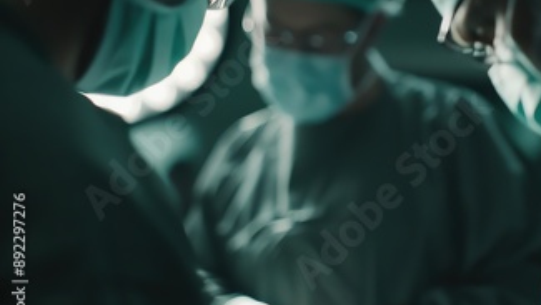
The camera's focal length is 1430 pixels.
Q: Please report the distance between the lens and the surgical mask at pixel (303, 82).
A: It's about 78.3 in away.
